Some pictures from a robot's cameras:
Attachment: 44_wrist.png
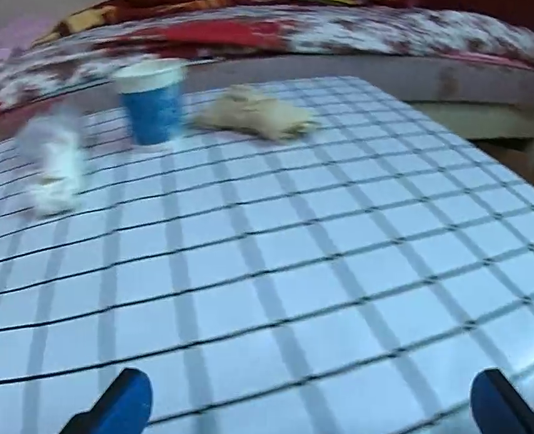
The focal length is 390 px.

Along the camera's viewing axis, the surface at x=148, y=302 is 8.1 in out.
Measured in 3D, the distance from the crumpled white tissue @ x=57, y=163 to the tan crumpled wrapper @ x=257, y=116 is 7.6 in.
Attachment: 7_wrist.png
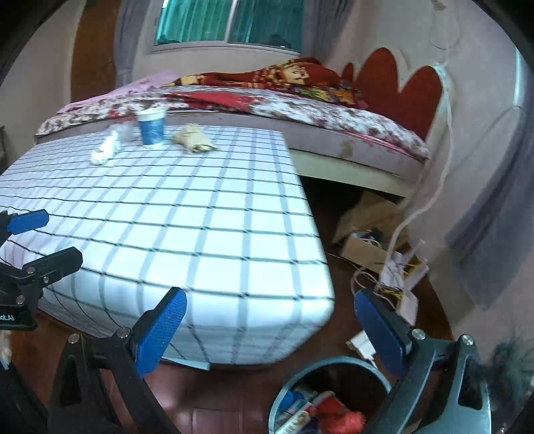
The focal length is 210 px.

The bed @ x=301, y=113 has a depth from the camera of 23.2 in.
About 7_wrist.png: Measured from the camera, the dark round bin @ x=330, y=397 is 13.7 in away.
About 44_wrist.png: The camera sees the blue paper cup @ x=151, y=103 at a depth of 13.5 in.
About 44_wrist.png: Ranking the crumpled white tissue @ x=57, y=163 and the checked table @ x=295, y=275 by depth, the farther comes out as the crumpled white tissue.
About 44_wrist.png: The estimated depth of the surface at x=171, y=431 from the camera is 5.5 in.
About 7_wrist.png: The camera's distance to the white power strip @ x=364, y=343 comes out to 19.6 in.
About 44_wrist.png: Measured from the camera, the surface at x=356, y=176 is 12.2 in away.
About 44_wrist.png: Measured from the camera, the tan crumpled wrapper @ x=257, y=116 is 14.4 in away.
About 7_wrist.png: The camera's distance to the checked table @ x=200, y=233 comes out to 8.1 in.
